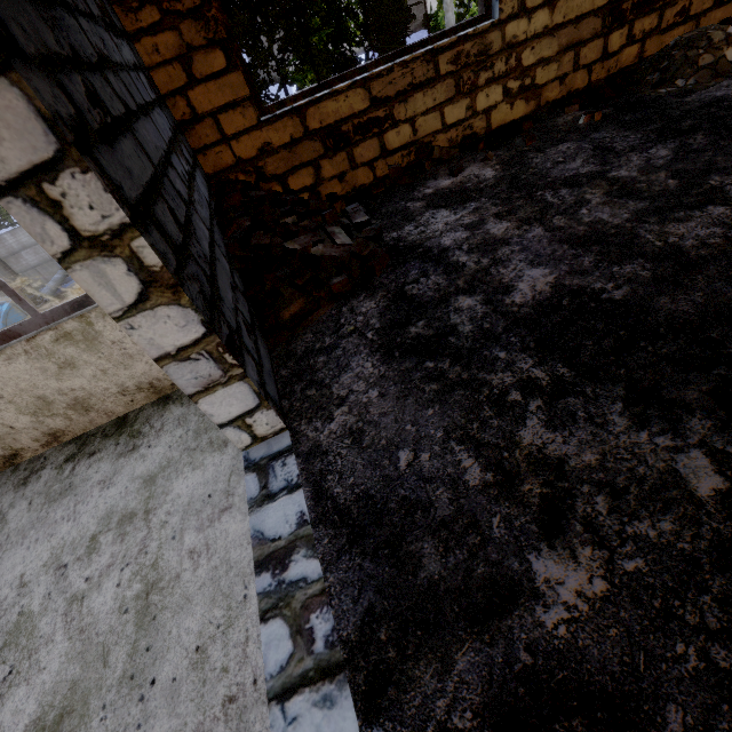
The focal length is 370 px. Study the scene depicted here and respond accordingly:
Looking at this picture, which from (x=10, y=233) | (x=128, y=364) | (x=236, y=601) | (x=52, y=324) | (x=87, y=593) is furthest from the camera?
(x=10, y=233)

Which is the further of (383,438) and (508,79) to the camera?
(508,79)

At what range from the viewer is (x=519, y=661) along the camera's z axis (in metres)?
1.20

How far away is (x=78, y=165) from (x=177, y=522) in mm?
1693

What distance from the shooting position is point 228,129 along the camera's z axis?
12.8 feet

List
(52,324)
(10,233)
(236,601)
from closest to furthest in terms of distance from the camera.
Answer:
(236,601) < (52,324) < (10,233)

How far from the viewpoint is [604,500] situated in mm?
1448

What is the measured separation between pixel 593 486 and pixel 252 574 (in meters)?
1.52

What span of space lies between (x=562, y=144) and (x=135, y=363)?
4.56m

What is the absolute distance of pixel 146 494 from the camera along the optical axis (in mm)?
2176

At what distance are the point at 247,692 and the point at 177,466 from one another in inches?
51.3

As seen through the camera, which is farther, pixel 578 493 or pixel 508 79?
pixel 508 79

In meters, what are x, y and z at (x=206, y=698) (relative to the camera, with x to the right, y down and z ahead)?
(-0.60, 1.26, 1.38)

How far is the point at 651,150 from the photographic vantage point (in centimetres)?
325

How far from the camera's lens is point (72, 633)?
171 centimetres

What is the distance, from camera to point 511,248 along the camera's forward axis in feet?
9.26

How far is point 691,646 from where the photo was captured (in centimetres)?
111

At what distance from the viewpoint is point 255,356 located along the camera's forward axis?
225 centimetres

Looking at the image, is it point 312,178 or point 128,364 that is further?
point 312,178

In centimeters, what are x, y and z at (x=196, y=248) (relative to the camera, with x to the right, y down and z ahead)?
(-95, -66, 205)

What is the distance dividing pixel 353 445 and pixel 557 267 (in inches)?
72.8

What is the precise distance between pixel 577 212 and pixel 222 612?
3.51 m

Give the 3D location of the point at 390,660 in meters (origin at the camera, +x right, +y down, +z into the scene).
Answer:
(0.09, 1.04, 1.29)
